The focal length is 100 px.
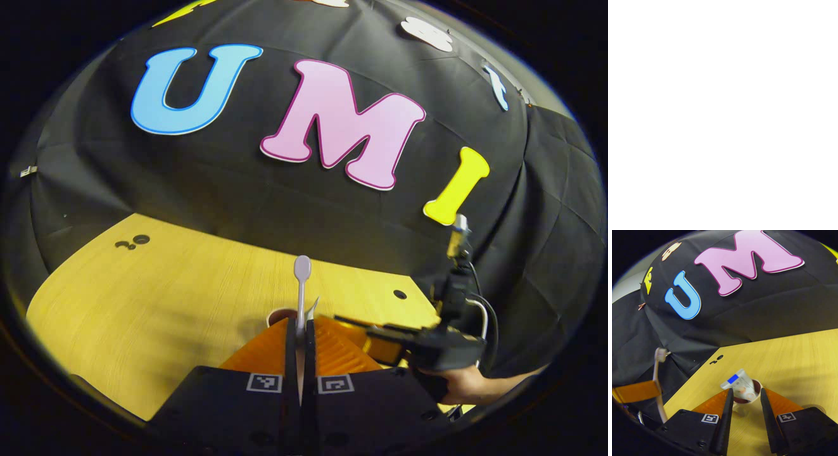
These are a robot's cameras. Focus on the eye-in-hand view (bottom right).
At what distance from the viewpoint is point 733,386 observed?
0.497 ft

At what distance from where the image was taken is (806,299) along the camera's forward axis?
0.239m

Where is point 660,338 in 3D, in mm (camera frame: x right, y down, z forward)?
(-699, -55, 924)

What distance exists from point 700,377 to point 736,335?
372mm

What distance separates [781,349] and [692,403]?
508mm

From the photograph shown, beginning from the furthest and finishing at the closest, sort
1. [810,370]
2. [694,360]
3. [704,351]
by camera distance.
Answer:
[694,360]
[704,351]
[810,370]

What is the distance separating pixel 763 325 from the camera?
1.425ft

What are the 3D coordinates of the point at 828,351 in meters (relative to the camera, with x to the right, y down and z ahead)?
(0.323, 0.031, 0.194)

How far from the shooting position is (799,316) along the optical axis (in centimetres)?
30.5

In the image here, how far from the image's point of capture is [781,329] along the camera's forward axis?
0.403m

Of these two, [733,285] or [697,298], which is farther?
[697,298]

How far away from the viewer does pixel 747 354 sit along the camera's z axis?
0.505m

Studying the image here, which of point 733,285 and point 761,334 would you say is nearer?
point 733,285

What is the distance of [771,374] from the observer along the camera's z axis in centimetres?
29.6

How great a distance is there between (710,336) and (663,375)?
0.739m

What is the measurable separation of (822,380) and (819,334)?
0.820ft

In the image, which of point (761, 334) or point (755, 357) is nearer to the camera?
point (755, 357)

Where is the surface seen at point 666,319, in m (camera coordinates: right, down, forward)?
(-0.539, -0.238, 0.781)

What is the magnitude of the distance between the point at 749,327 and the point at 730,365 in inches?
9.49

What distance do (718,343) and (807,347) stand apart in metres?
0.566

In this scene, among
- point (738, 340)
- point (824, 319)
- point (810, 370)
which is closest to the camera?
point (810, 370)

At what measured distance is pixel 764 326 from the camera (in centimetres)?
43.7

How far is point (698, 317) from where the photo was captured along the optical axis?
1.916ft
